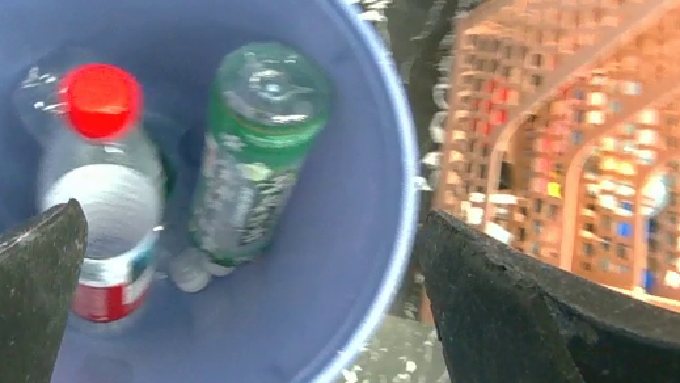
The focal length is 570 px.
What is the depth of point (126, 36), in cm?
34.9
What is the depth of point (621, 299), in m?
0.083
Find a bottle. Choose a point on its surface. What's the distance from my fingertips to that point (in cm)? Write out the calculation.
Where the fingertips would meet: pixel (249, 214), depth: about 14.9 cm
Bottle: pixel (273, 91), depth: about 29.4 cm
Forward = object depth - fingertip depth = 29.4 - 14.9 = 14.5 cm
Right of the fingertips: about 1.0 cm
Down from the fingertips: about -4.6 cm
Straight-line distance = sqrt(forward^2 + right^2 + down^2) = sqrt(14.5^2 + 1.0^2 + (-4.6)^2) = 15.2 cm
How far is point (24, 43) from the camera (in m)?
0.326
